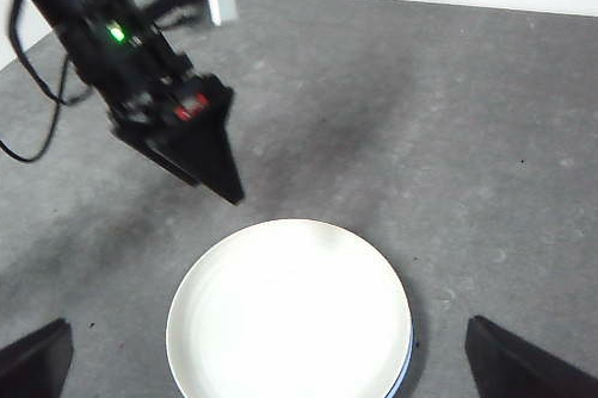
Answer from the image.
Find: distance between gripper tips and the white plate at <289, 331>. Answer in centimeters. I'd put it at 35.5 cm.
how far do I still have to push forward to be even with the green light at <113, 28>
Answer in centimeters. Something like 22.5 cm.
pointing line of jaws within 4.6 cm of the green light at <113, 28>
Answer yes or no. No
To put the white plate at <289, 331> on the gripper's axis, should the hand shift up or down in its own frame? Shift down.
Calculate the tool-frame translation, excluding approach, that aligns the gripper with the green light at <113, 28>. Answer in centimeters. It's 9.0 cm to the left and 5.5 cm up in the gripper's frame.
